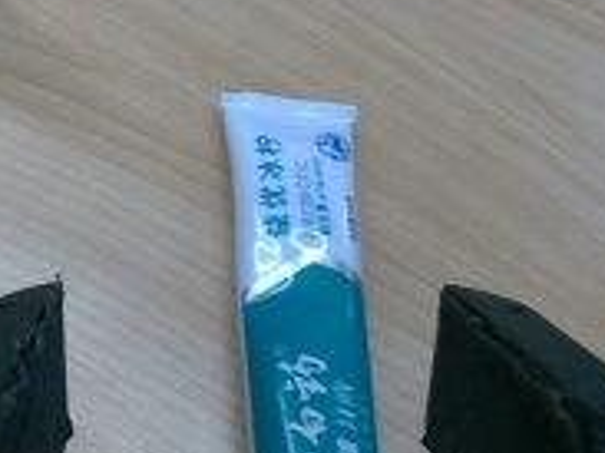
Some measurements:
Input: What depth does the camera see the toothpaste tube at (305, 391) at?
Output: 19 cm
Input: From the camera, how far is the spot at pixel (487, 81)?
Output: 29 cm
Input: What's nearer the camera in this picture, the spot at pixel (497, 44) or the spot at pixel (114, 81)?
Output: the spot at pixel (114, 81)
